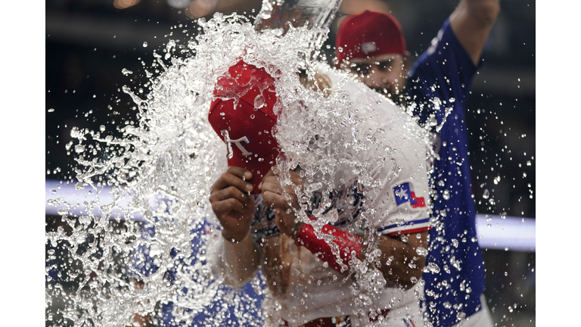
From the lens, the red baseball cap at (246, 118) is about 48.8 in away.
